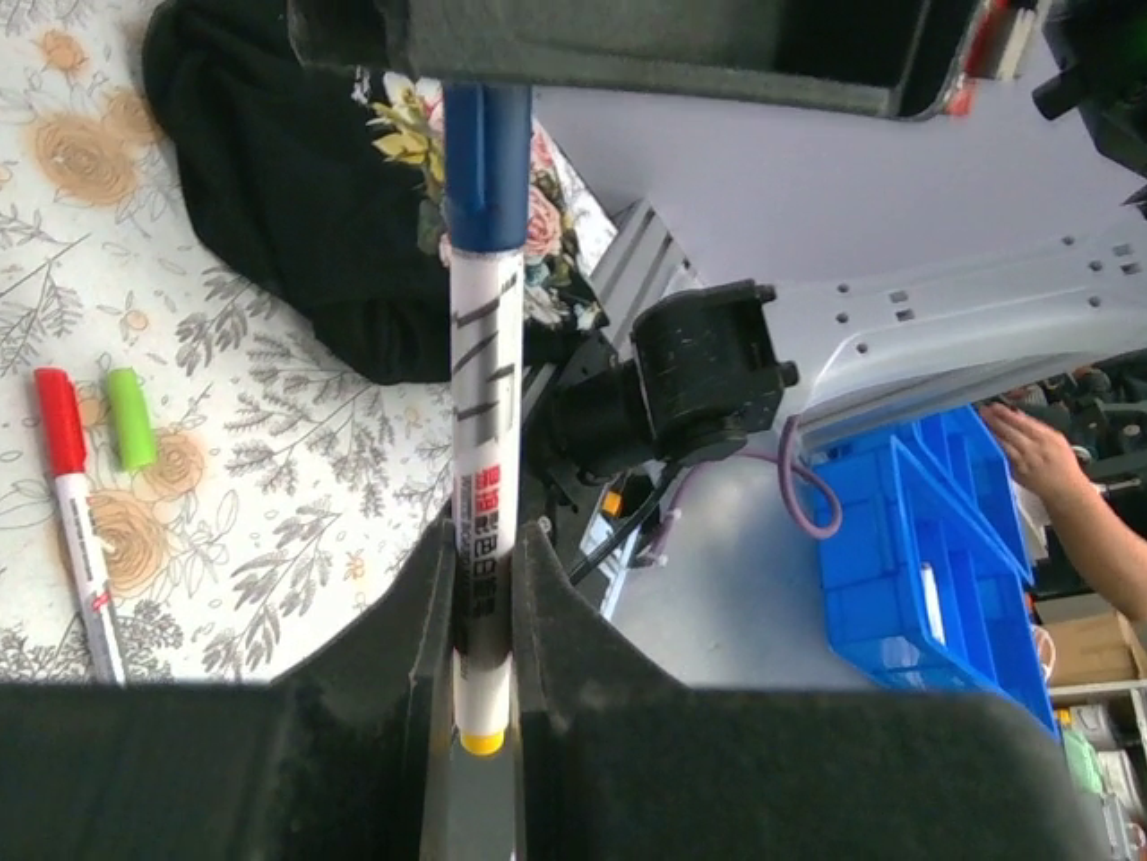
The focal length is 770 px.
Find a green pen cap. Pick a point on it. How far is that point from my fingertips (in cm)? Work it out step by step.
Where the fingertips would meet: at (484, 539), depth ~ 14.9 cm
Green pen cap: at (126, 418), depth ~ 30.4 cm
Ahead = object depth - fingertip depth = 30.4 - 14.9 = 15.5 cm
Right of the fingertips ~ -14.4 cm
Down from the fingertips ~ -2.7 cm
Distance = sqrt(ahead**2 + right**2 + down**2) = sqrt(15.5**2 + (-14.4)**2 + (-2.7)**2) = 21.3 cm
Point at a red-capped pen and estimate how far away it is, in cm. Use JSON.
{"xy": [77, 512], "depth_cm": 27.8}
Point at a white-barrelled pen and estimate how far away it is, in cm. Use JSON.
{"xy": [484, 413], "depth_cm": 11.3}
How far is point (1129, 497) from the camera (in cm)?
111.8
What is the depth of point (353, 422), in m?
0.39
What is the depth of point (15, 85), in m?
0.33
